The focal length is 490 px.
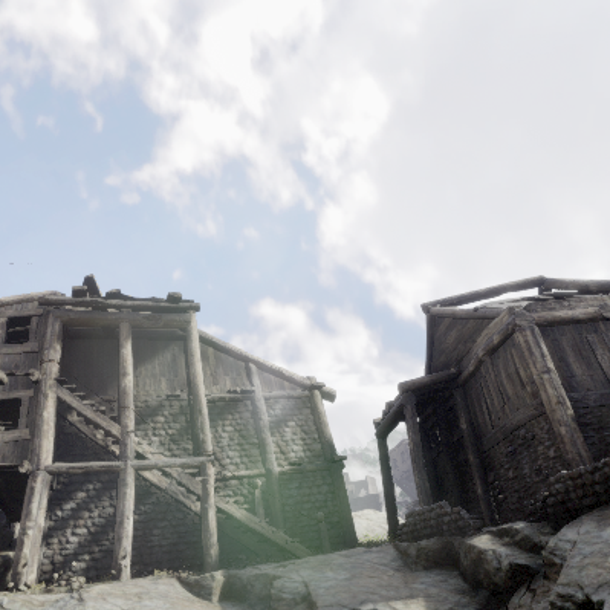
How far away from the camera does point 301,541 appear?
53.7 ft

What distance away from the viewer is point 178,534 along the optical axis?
15.2 m

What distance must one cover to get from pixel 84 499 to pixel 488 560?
1168cm

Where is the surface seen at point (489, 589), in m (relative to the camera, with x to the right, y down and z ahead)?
(3.68, 5.79, 10.07)

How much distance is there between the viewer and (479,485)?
16.5 metres

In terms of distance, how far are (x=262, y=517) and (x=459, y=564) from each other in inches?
223

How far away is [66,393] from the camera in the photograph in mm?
14305

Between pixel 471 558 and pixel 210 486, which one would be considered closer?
pixel 471 558

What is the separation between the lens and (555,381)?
1318cm

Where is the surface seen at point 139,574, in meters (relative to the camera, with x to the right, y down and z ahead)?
(-5.04, 8.19, 14.26)

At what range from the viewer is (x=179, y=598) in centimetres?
1043

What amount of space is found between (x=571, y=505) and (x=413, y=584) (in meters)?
3.74

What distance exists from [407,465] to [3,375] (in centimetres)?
4032

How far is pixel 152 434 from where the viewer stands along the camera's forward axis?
16579mm

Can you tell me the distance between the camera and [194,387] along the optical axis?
15.7 metres

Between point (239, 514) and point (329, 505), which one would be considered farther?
point (329, 505)

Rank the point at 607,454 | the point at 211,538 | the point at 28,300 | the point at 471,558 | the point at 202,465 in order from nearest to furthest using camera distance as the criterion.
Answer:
1. the point at 471,558
2. the point at 607,454
3. the point at 211,538
4. the point at 202,465
5. the point at 28,300

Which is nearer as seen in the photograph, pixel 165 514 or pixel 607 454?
pixel 607 454

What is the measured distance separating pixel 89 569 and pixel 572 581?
12.8 metres

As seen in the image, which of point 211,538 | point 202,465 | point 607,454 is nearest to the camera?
point 607,454

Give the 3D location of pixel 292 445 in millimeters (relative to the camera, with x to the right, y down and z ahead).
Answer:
(-544, 5304, 18075)

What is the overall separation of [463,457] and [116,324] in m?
13.2

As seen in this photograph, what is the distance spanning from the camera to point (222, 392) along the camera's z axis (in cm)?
1836
